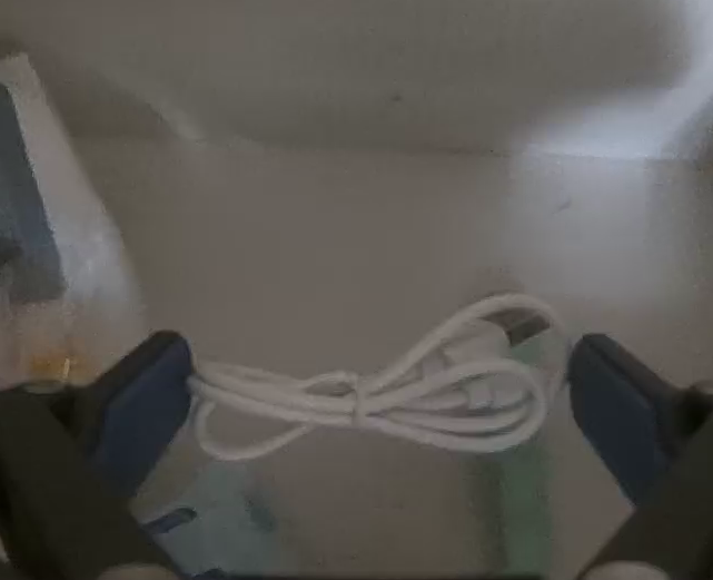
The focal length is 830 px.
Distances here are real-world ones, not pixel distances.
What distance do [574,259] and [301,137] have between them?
0.256ft

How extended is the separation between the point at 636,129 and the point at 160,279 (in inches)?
5.08

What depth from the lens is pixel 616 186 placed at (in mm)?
214

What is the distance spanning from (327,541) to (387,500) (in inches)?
0.66

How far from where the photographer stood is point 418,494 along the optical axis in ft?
0.616

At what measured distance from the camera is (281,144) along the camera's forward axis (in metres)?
0.218

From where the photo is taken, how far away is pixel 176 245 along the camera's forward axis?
20.8cm

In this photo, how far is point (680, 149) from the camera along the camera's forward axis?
212 mm

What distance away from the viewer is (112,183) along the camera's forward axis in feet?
0.703

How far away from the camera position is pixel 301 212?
21.2cm

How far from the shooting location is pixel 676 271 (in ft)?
0.676

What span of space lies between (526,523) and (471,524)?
13 mm

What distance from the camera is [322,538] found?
18.5 cm

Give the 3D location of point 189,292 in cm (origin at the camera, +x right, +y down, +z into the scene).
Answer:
(-4.2, 0.1, 20.5)

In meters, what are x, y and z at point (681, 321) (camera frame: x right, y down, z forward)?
(0.083, 0.010, 0.202)

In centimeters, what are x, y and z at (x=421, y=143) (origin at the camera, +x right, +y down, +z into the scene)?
(1.7, -3.9, 21.6)
